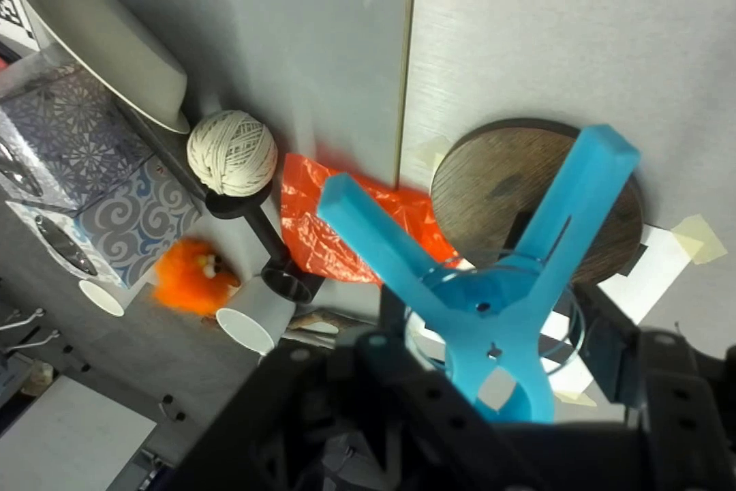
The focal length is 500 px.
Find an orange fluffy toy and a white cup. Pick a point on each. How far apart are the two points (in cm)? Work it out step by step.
Orange fluffy toy: pixel (195, 277), depth ≈ 67.6 cm
White cup: pixel (255, 316), depth ≈ 64.0 cm
Gap in the image plane ≈ 10.3 cm
Depth gap = 67.6 - 64.0 = 3.6 cm
Total distance = sqrt(gap in the image plane^2 + depth gap^2) = sqrt(10.3^2 + 3.6^2) = 10.9 cm
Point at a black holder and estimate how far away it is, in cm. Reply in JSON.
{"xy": [295, 284], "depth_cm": 60.3}
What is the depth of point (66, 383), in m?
4.977
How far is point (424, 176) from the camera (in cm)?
43.5
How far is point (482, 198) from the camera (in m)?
0.403
